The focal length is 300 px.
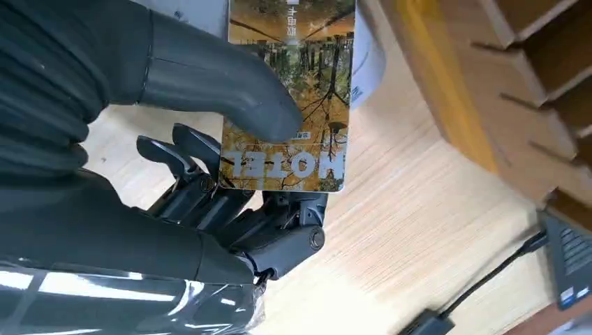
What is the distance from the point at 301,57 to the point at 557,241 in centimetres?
39.9

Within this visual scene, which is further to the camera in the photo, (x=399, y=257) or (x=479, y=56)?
(x=399, y=257)

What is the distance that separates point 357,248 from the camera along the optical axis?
0.28 m

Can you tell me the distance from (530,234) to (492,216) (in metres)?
0.08

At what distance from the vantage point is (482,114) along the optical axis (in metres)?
0.17

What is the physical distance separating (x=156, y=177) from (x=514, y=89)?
8.68 inches

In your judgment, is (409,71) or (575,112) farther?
(409,71)

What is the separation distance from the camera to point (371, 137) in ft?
0.77

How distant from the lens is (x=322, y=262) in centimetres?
28.2

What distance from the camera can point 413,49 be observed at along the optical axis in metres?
0.19

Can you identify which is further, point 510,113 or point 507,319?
point 507,319

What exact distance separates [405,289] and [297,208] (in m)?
0.27

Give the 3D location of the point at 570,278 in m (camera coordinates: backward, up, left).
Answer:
(-0.405, -0.148, -0.371)

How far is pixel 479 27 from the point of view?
0.12m

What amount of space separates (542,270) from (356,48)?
0.43 meters

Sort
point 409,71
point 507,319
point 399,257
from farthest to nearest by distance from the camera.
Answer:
point 507,319 > point 399,257 > point 409,71

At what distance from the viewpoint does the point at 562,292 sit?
16.49 inches

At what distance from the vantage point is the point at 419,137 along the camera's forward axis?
0.802 ft

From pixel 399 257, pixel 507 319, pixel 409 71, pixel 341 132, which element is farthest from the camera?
pixel 507 319

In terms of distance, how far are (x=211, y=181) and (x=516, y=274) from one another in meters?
0.42

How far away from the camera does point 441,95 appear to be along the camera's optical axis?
0.648 feet

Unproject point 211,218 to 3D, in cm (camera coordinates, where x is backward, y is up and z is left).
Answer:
(-14.2, -2.3, 4.0)

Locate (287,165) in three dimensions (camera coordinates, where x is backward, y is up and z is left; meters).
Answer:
(-0.126, 0.002, 0.004)
